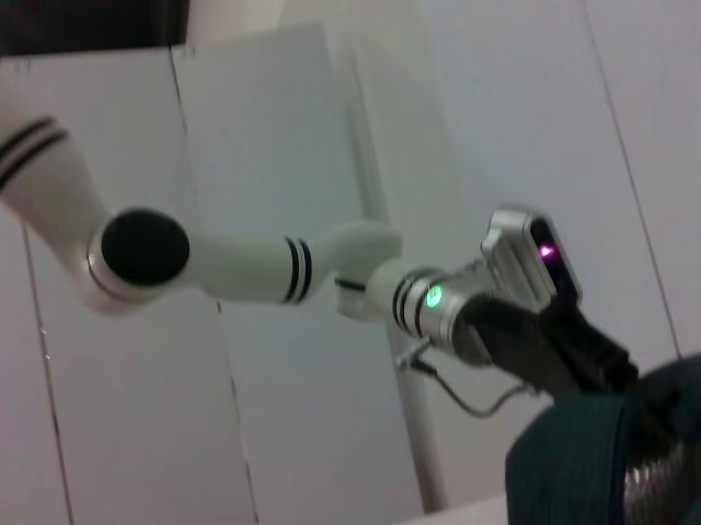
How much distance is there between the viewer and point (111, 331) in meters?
1.46

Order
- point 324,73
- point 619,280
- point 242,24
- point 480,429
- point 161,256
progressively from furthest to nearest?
point 242,24 > point 324,73 > point 480,429 > point 619,280 > point 161,256

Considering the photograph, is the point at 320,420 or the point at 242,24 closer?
the point at 320,420

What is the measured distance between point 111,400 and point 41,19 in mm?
3314

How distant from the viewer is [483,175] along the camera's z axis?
1.07m

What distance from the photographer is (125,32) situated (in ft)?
13.69

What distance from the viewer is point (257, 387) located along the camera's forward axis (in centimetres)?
148.6

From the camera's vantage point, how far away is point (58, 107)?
4.936ft

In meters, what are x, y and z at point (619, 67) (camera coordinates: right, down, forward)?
(0.302, -0.229, 0.774)

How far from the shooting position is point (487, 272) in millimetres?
462

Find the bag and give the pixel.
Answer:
(581,461)

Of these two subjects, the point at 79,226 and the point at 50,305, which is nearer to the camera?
the point at 79,226

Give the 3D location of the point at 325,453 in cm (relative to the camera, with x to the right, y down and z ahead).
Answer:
(-7.2, 42.2, 148.5)

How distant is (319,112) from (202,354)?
619mm

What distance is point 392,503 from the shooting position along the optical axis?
1.48m

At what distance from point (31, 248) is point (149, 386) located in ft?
1.31

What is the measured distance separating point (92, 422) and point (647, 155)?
4.013 feet

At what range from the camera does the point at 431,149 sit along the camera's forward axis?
1.22 m
